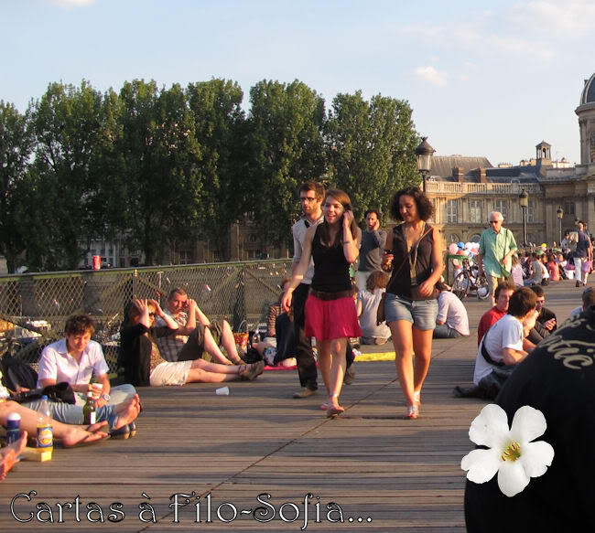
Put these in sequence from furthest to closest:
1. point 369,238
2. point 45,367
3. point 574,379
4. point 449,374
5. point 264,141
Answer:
point 264,141 > point 369,238 > point 449,374 > point 45,367 > point 574,379

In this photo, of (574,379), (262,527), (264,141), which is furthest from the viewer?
(264,141)

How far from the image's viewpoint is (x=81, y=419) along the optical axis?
778cm

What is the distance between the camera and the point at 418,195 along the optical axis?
329 inches

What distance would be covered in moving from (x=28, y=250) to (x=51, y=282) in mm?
49842

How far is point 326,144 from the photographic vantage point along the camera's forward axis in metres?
70.0

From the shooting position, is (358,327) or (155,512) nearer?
(155,512)

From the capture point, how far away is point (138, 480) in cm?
613

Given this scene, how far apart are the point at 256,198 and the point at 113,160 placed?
10558mm

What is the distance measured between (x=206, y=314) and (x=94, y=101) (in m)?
51.0

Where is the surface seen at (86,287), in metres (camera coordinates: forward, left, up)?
(11.76, 2.50, -0.25)

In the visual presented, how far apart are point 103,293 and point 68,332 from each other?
379 centimetres

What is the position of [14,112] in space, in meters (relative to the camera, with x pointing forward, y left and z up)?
(60.78, 17.35, 9.42)

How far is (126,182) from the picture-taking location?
6088cm

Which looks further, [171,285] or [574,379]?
[171,285]

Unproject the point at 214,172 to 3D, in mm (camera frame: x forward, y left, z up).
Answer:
(63969, 5340, 6078)

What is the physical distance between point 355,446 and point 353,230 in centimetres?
226

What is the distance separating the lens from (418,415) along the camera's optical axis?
27.4 feet

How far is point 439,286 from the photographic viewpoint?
44.9ft

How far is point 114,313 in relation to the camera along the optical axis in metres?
12.1

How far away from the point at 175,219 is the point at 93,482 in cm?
5898

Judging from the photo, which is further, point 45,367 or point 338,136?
point 338,136

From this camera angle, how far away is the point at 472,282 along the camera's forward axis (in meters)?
30.2
